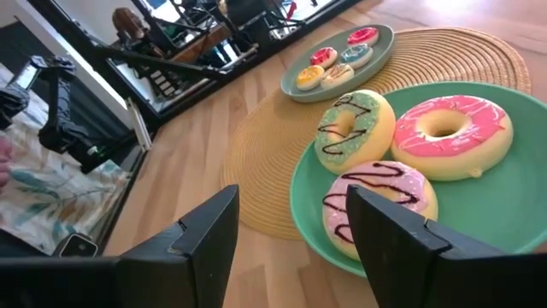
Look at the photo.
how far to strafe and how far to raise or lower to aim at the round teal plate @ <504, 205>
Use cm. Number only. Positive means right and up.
[+13.9, -3.8]
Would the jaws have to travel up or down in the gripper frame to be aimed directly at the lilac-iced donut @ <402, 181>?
down
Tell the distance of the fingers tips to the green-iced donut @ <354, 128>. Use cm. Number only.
15.5
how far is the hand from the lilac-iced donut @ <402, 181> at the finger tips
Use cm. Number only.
11.7
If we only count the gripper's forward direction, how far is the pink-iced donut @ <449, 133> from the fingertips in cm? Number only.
11.5
